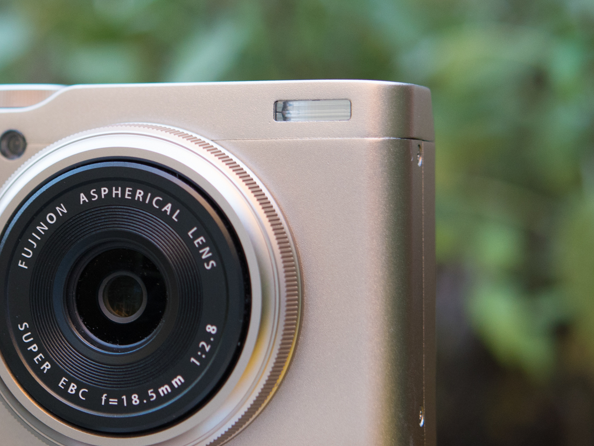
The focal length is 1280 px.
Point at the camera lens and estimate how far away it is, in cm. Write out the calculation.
Position in the image: (118, 297)
Edges: (99, 160), (137, 432)
Size in the image = sqrt((137 - 99)^2 + (432 - 160)^2) = 275 px
Actual size ≈ 4.5 cm
Depth = focal length * actual size / size in the image = 1280 * 4.5 / 275 = 20.9 cm
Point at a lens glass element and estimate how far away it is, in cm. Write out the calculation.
Position in the image: (119, 297)
Edges: (109, 344), (131, 248)
Size in the image = sqrt((131 - 109)^2 + (344 - 248)^2) = 98 px
Actual size ≈ 1.6 cm
Depth = focal length * actual size / size in the image = 1280 * 1.6 / 98 = 20.9 cm
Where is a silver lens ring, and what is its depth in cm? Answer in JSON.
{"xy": [261, 270], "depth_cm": 20.2}
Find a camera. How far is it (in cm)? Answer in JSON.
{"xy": [118, 278], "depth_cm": 21.4}
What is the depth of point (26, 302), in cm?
21.4
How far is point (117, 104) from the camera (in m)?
0.216
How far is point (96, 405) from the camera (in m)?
0.209
